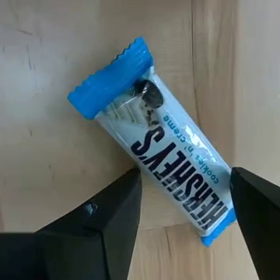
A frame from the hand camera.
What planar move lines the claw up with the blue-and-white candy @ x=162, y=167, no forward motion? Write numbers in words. Left: thirteen millimetres and up: twelve millimetres.
